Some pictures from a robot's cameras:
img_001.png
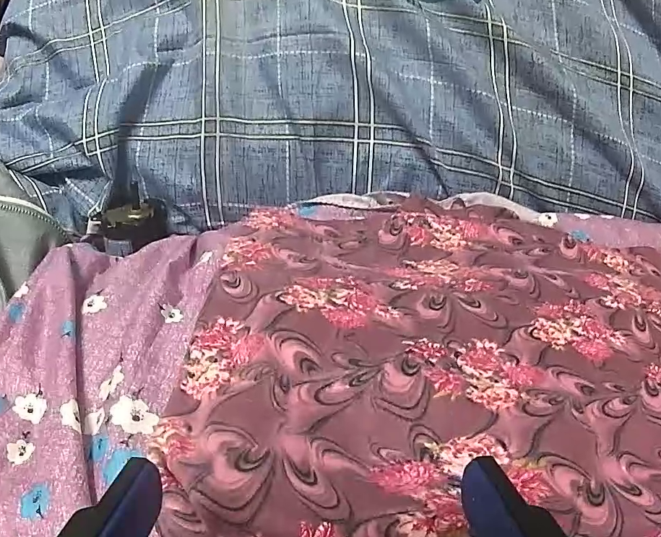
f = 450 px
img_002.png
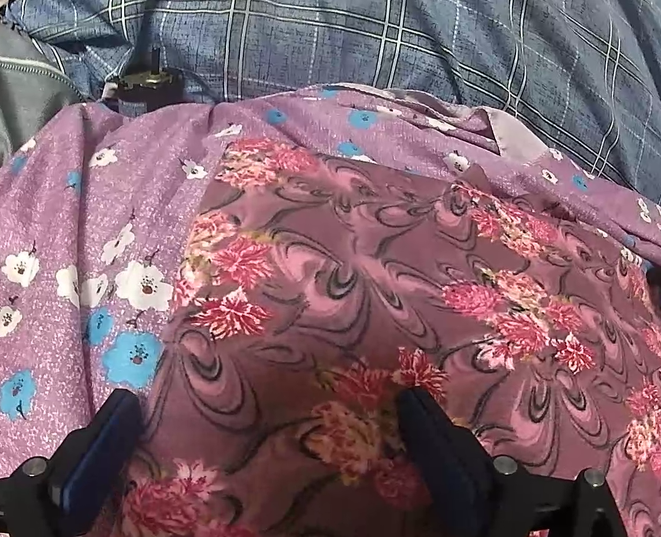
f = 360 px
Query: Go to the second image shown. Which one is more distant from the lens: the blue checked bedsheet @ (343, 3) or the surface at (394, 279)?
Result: the blue checked bedsheet @ (343, 3)
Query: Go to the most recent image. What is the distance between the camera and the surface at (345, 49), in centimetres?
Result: roughly 29.3 cm
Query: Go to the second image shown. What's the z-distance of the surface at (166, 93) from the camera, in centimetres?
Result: roughly 28.9 cm
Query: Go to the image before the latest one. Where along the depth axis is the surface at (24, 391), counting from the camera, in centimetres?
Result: roughly 22.3 cm
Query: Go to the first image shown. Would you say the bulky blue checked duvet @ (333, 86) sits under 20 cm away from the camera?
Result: no
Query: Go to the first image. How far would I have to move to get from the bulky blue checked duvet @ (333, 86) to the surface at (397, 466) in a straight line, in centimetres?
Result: roughly 33.5 cm
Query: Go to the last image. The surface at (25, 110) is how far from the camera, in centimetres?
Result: roughly 19.9 cm
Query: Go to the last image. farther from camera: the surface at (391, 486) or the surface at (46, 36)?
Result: the surface at (46, 36)
